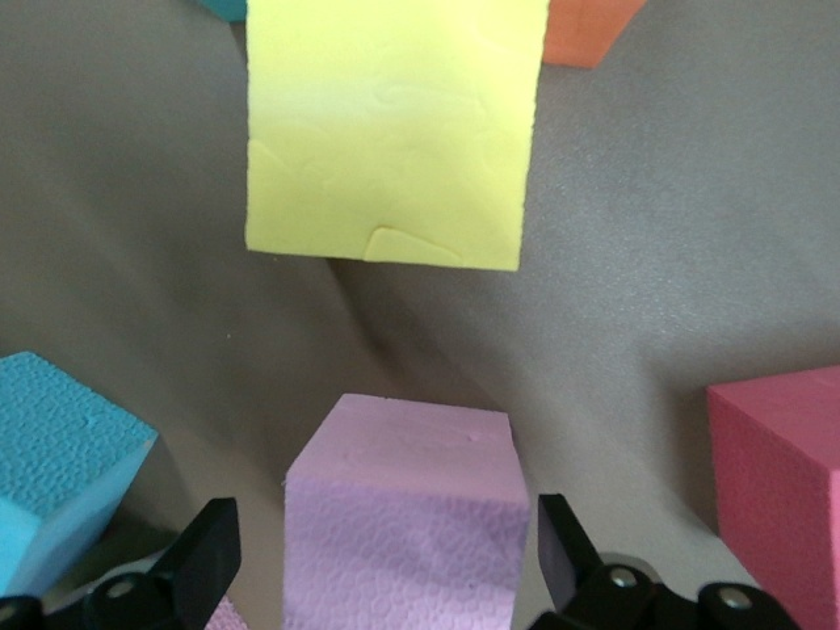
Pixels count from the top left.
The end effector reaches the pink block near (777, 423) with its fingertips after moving 0.11 m to the right, 0.03 m up and 0.02 m back.
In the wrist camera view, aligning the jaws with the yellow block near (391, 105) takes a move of 0.00 m to the right and 0.11 m up.
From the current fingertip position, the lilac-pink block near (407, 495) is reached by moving 0.01 m to the right, 0.03 m up and 0.05 m back.
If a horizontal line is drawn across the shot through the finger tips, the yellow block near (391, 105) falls above it.
